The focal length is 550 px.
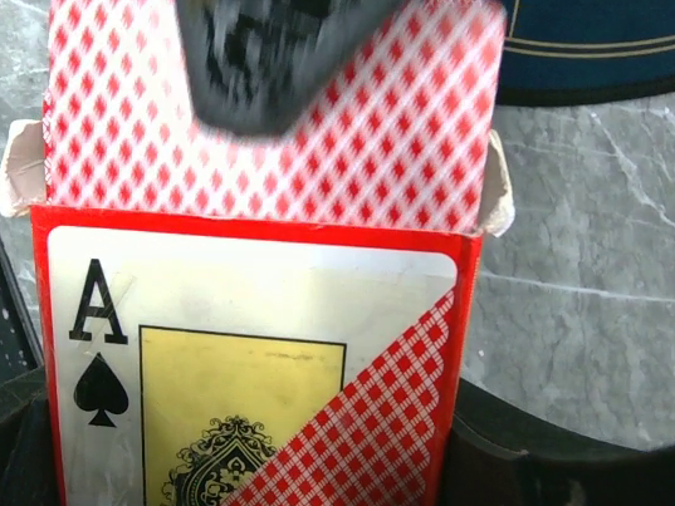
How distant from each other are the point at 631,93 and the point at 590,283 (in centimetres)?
10.9

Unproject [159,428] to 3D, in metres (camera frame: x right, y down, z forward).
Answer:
(-0.028, 0.028, 0.082)

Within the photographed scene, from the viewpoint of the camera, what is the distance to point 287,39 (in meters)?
0.065

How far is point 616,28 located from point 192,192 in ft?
0.992

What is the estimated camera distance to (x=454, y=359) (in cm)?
7.8

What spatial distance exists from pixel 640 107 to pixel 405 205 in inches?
11.93

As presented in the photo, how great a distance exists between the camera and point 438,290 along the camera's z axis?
2.99 inches

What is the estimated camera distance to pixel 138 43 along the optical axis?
70mm

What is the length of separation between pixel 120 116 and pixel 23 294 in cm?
25.5

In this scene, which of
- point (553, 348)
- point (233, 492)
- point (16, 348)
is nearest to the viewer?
point (233, 492)

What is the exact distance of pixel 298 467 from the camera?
0.083 metres

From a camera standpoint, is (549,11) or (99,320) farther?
(549,11)

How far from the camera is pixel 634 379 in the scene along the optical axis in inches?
14.59

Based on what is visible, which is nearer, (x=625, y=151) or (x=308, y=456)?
(x=308, y=456)

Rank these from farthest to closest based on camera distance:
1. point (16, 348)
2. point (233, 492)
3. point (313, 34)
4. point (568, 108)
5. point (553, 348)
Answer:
point (553, 348), point (568, 108), point (16, 348), point (233, 492), point (313, 34)

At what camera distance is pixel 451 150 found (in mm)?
73

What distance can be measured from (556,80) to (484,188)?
26.0cm

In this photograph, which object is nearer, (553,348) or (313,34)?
(313,34)

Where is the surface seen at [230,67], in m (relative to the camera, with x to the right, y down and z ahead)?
(-0.013, -0.023, 0.067)

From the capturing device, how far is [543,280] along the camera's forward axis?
33.9 cm

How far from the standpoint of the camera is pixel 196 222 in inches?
2.93

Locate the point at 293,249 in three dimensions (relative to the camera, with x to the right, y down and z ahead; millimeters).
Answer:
(-6, 0, 75)
